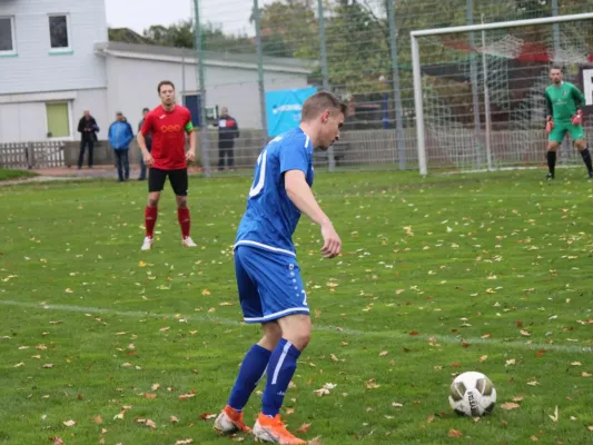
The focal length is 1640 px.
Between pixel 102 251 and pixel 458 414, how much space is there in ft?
44.6

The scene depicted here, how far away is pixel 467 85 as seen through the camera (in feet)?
128

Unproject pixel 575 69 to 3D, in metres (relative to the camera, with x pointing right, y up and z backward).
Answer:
(5.95, 3.26, -35.02)

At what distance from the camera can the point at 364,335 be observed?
12.7 meters

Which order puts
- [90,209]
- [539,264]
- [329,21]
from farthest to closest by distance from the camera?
[329,21] → [90,209] → [539,264]

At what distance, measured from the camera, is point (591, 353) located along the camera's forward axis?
1107cm

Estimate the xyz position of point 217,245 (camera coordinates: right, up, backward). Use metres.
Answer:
(-1.07, -0.31, -22.30)

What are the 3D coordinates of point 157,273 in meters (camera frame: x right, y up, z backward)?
(-1.60, -0.58, -18.90)

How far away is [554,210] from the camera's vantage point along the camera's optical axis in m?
24.0

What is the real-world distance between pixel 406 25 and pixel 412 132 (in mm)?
2780

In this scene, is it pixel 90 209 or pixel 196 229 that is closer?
pixel 196 229

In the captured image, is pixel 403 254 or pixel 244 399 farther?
pixel 403 254

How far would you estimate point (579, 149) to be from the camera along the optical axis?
1237 inches

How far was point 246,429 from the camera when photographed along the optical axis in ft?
29.9

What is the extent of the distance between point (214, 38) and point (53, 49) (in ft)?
94.3

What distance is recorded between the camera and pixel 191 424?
9.48 meters

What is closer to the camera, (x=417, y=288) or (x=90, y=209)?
(x=417, y=288)

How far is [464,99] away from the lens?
1529 inches

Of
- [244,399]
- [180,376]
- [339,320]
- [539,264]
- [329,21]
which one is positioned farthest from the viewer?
[329,21]

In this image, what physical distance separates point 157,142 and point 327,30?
22186 millimetres

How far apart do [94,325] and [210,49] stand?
32.9 meters

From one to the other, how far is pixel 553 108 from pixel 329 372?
69.7 ft

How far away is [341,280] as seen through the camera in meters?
16.9
